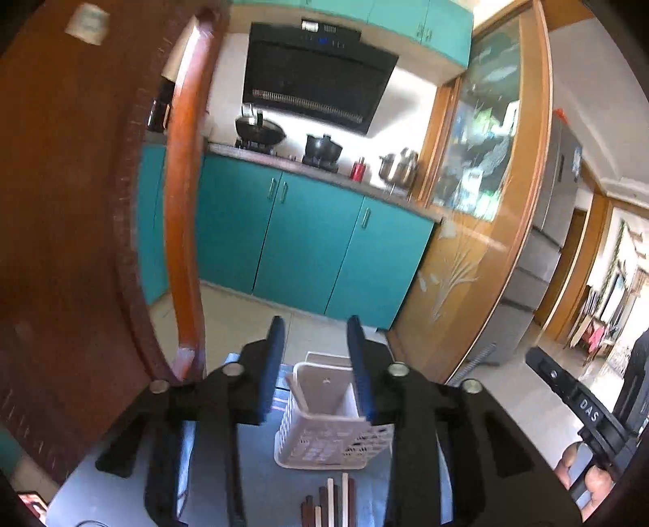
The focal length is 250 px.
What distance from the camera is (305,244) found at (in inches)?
49.38

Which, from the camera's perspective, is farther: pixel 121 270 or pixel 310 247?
pixel 310 247

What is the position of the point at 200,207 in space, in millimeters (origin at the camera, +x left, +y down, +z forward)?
(587, -286, 1177)

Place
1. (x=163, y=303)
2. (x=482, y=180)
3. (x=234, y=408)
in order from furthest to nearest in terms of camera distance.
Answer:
1. (x=163, y=303)
2. (x=482, y=180)
3. (x=234, y=408)

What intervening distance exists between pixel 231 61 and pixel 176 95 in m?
1.771

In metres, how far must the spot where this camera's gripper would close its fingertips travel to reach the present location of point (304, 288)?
1.215

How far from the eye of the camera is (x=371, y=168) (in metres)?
1.589

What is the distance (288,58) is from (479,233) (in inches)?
55.42

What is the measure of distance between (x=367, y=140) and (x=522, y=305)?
5.064 ft

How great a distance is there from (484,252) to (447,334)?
37.3cm

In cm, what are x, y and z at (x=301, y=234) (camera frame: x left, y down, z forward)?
(6.1, -14.1, 123.8)

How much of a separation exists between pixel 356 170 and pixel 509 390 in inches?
73.15

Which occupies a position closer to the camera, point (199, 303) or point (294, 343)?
point (199, 303)

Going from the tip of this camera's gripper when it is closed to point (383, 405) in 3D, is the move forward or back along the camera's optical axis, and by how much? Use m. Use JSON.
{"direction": "back", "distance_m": 0.067}

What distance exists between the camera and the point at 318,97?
1.327m

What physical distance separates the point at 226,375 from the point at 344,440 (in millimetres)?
202

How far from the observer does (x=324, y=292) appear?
134.7 cm

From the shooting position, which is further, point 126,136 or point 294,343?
point 294,343

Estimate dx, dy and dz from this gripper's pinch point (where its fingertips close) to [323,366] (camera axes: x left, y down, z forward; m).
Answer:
(-0.010, 0.074, 0.113)

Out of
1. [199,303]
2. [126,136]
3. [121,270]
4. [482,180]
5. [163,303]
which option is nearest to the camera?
[126,136]

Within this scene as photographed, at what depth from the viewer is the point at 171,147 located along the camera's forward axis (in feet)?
0.651

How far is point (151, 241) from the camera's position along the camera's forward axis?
2.843 feet

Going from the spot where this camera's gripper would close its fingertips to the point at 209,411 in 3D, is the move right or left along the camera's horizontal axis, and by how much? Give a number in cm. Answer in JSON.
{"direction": "left", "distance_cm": 2.9}

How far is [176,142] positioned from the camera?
0.198 m

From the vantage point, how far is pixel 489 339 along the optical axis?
1268 millimetres

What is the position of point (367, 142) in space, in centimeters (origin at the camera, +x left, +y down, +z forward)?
(-36.6, -81.7, 153.6)

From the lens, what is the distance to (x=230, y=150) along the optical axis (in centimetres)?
109.0
